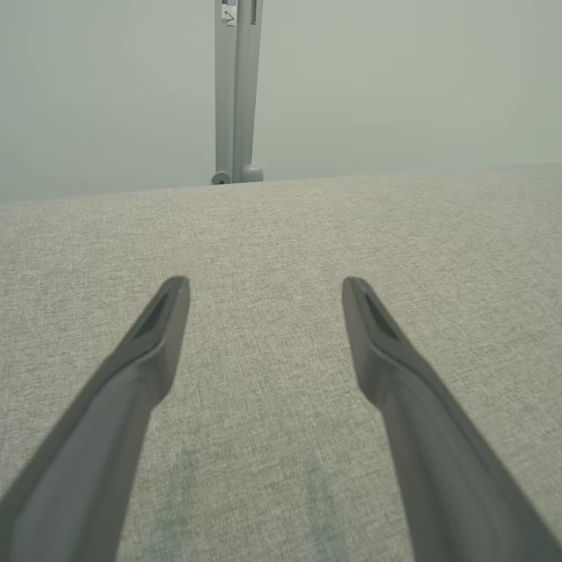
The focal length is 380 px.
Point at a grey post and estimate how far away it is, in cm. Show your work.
Position in the image: (236, 90)
Edge pixels: (215, 92), (256, 92)
Span in pixels = 256 - 215 = 41 px
True span: about 6.9 cm
Distance = focal length * true span / span in pixels = 380 * 6.9 / 41 = 64.0 cm
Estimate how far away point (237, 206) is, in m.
0.312
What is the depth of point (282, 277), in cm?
23.1
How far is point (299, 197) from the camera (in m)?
0.335
